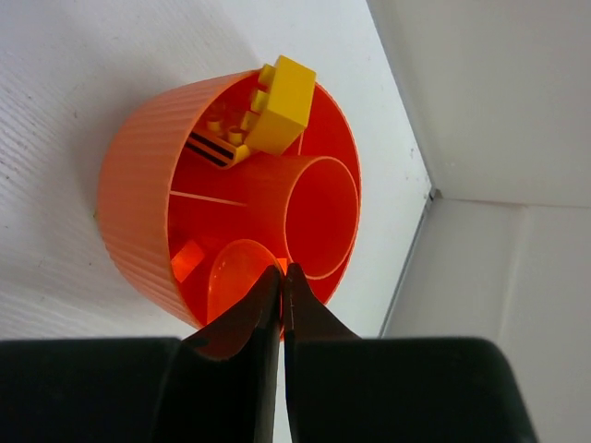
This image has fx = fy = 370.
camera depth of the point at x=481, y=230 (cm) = 64.6
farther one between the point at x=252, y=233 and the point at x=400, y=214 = point at x=400, y=214
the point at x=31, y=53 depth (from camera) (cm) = 18.0
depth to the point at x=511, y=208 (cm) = 64.4
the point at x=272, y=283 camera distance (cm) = 11.7
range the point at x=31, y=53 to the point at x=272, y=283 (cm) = 17.4
